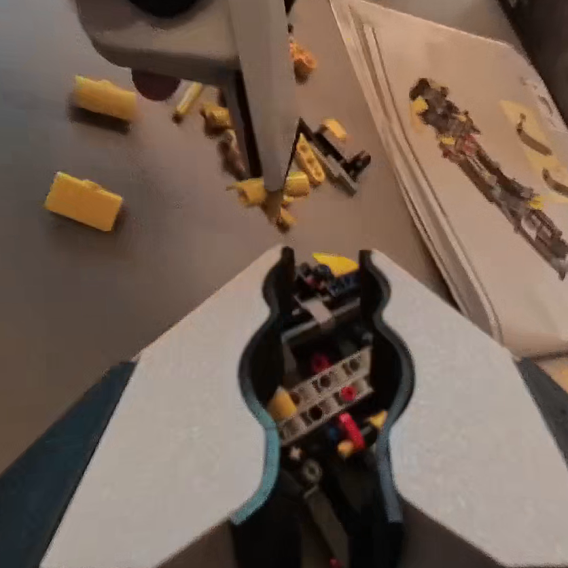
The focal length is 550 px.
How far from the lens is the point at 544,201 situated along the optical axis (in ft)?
1.160

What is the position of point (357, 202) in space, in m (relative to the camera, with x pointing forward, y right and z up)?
(0.289, 0.041, 0.042)

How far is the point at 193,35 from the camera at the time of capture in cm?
16.7

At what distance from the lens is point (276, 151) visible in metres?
0.177

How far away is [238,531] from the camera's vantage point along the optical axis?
0.223ft

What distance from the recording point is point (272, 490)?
7.3cm

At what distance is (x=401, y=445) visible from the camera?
0.251ft

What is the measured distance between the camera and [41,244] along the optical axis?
0.208 meters

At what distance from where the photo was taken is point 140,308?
0.212m

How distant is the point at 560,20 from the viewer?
1.438ft
